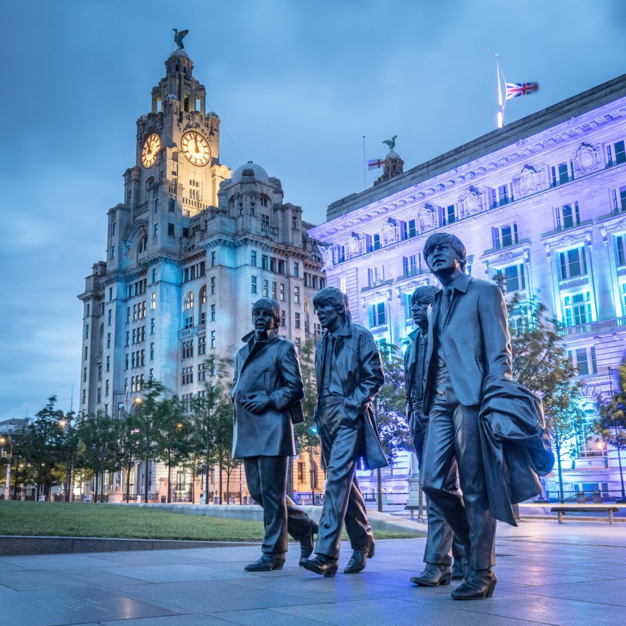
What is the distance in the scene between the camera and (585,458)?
4150 centimetres

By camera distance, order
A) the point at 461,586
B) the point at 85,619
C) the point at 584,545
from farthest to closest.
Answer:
1. the point at 584,545
2. the point at 461,586
3. the point at 85,619

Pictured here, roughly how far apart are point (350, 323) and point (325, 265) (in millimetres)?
54283

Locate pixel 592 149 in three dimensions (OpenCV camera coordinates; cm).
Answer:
(1718, -1002, 4434)

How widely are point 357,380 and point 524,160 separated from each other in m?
44.1

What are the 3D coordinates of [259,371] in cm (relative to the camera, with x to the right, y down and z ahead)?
(-56, 61, 754)

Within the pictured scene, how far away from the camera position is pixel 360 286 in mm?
58094

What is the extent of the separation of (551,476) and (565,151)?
66.7 ft

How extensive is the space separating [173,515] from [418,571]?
15.7 metres

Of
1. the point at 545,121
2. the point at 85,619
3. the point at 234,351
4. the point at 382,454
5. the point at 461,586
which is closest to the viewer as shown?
the point at 85,619

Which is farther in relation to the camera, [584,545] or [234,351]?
[234,351]

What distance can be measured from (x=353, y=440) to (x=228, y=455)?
44842mm

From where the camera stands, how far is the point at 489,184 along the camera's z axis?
5028cm

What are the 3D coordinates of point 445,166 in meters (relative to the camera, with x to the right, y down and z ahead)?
(9.69, -10.71, 52.72)

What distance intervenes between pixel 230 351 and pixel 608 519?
61692mm

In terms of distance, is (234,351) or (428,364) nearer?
(428,364)

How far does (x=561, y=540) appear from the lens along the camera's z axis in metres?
12.8

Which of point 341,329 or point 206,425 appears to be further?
point 206,425

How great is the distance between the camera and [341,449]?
6.88 m

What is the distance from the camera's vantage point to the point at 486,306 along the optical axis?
5520mm

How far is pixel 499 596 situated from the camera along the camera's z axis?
5207 millimetres

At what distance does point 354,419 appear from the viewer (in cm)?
694

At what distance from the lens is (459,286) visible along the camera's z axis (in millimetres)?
5734
